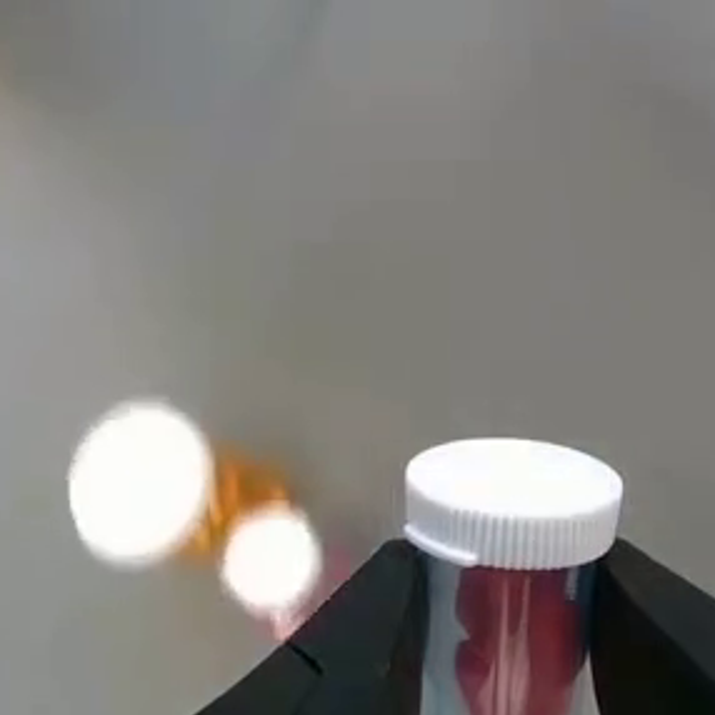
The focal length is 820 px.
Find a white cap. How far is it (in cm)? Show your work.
Location: (513, 501)
Edges: (408, 503), (618, 503)
Size in pixels = 618 - 408 = 210 px
Actual size ≈ 2.5 cm
Depth = focal length * actual size / size in pixels = 820 * 2.5 / 210 = 9.8 cm
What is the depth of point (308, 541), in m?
0.23
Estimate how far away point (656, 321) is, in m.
0.28
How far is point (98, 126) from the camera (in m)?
0.37
